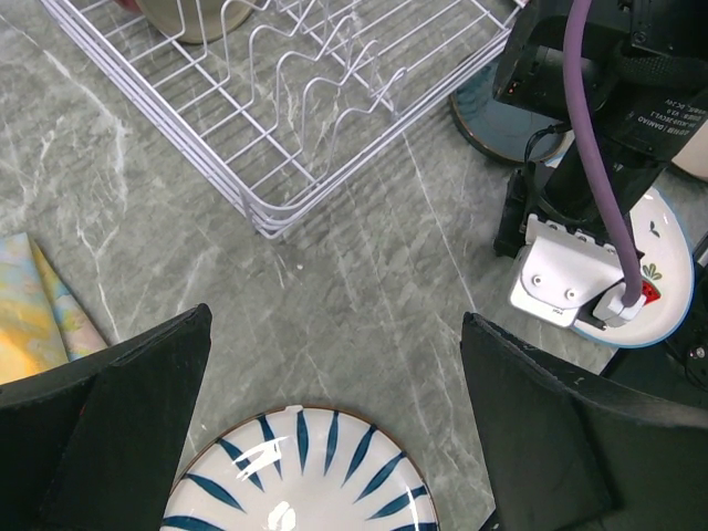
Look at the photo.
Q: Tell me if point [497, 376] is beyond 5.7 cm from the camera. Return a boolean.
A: true
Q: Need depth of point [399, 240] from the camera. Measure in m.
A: 0.395 m
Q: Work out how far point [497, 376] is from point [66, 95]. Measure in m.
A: 0.410 m
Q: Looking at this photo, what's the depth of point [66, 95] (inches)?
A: 14.1 in
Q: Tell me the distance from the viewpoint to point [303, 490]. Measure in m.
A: 0.312 m
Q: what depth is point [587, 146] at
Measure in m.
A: 0.213 m
